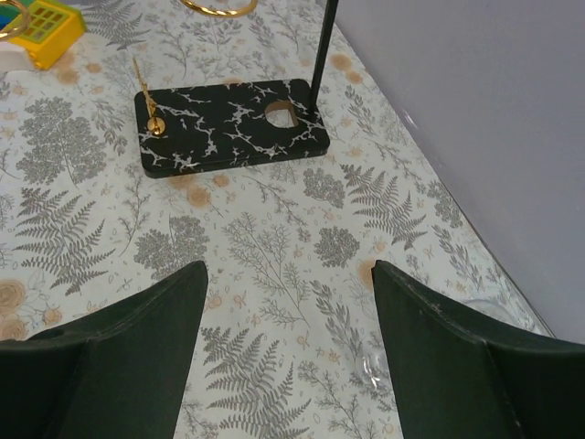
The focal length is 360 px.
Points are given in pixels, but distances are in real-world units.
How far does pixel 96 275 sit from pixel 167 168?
0.511 ft

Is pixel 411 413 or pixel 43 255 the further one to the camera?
pixel 43 255

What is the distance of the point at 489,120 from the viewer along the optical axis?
0.469 m

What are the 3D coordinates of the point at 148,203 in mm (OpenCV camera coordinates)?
(-186, -26, 461)

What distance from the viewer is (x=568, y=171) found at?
0.403 meters

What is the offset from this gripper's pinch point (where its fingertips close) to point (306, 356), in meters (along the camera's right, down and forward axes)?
(0.017, 0.133, 0.263)

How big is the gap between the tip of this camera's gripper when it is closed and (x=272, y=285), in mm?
298

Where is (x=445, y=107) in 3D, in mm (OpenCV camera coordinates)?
(225, -171, 526)

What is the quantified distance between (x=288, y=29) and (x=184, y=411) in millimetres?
622

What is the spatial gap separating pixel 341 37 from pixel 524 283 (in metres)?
0.517

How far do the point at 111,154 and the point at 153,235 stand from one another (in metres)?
0.136

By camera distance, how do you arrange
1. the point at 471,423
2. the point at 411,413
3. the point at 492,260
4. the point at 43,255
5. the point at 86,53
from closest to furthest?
the point at 471,423, the point at 411,413, the point at 43,255, the point at 492,260, the point at 86,53

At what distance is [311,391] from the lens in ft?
1.302

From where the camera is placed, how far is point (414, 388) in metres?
0.100

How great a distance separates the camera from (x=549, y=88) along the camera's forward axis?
391 mm

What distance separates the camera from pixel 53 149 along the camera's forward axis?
47.1 cm

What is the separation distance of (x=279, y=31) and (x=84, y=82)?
0.336 m

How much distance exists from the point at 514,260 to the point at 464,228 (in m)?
0.078

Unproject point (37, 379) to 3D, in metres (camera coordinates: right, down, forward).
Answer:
(-0.038, 0.023, 0.052)

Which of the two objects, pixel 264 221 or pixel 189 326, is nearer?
pixel 189 326

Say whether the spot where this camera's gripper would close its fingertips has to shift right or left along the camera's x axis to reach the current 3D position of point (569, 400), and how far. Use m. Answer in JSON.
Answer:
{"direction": "right", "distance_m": 0.039}

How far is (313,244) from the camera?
0.474 metres

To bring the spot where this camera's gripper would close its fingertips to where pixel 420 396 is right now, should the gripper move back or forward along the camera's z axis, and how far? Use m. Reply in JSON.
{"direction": "back", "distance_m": 0.054}

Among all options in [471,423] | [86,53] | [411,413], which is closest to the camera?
[471,423]

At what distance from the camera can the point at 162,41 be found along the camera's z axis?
586mm

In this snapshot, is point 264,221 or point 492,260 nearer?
point 264,221

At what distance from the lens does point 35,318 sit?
15.07 inches
